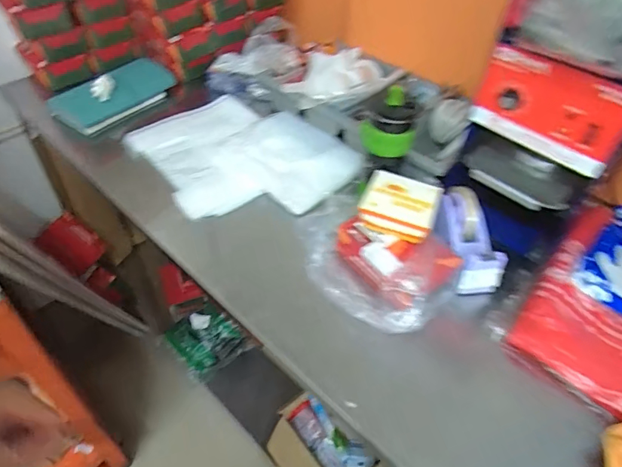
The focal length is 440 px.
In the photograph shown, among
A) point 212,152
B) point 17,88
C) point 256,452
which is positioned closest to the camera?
point 212,152

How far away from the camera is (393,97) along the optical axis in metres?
0.694

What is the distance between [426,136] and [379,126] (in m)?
0.262

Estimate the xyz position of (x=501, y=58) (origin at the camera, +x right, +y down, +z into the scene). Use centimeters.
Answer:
(27.4, -25.3, 62.7)

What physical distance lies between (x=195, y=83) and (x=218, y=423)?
0.971 m

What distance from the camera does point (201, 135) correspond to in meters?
0.981

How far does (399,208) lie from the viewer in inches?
27.07

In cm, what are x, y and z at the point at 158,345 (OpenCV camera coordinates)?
(-50.0, 36.4, 145.4)

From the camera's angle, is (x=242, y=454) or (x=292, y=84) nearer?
(x=292, y=84)

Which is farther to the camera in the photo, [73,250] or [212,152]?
[73,250]

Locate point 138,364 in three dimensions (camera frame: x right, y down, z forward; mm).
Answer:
(-536, 405, 1384)

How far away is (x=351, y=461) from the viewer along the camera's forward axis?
1059 millimetres

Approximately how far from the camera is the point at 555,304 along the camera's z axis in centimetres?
68.7

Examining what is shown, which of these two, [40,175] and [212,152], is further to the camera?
[40,175]

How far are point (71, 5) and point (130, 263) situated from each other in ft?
2.857

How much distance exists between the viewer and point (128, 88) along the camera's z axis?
42.27 inches

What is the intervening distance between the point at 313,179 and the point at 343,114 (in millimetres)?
159

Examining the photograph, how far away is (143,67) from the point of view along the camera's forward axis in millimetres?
1118

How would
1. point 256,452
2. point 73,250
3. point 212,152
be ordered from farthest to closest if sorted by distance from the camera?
1. point 73,250
2. point 256,452
3. point 212,152

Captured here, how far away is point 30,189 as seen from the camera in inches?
55.89

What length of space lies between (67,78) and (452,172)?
3.281ft

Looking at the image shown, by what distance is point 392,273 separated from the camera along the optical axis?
66.2 cm

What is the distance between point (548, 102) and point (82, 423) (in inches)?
50.59
